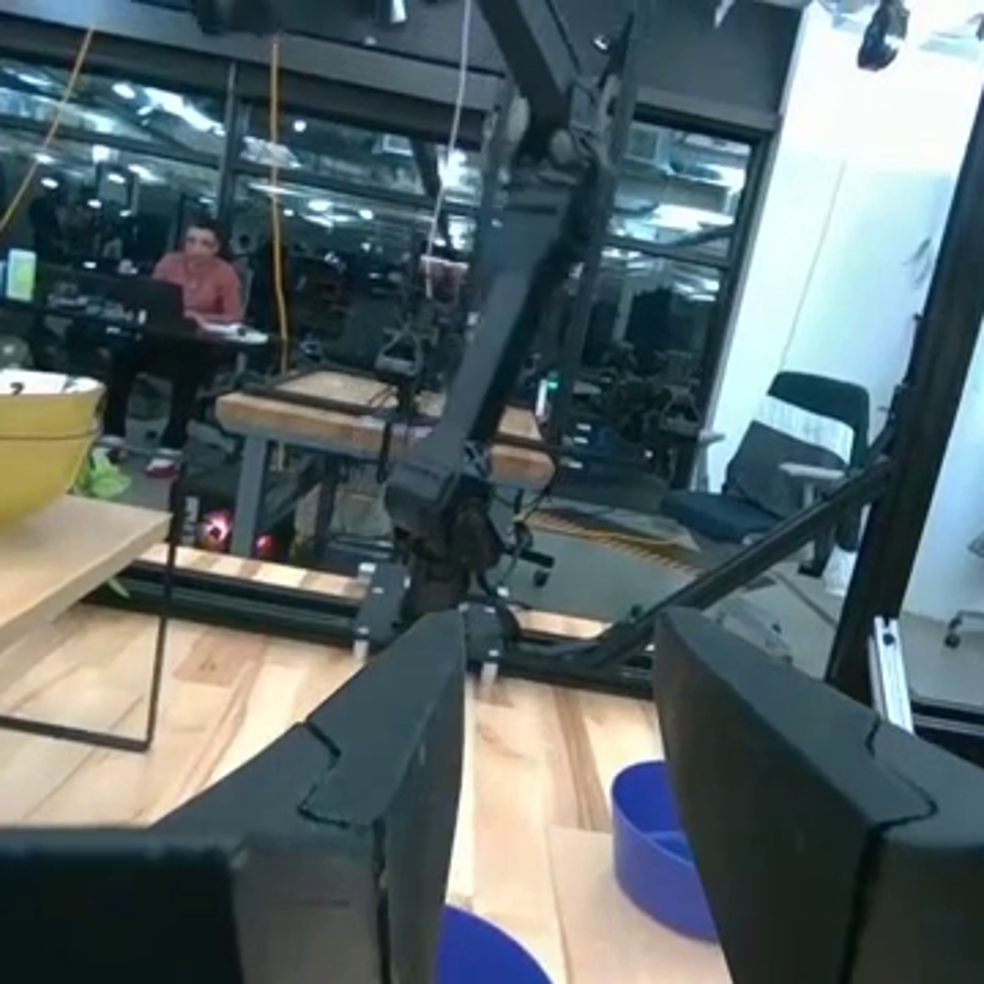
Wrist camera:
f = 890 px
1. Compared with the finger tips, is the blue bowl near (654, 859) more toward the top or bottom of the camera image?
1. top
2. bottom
2. bottom
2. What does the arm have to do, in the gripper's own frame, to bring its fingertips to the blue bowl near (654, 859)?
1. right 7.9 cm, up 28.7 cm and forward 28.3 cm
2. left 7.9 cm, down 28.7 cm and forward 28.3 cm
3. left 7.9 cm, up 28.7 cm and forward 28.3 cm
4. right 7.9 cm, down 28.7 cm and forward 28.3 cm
4. right 7.9 cm, down 28.7 cm and forward 28.3 cm
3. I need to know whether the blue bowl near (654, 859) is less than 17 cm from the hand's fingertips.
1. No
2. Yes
1. No
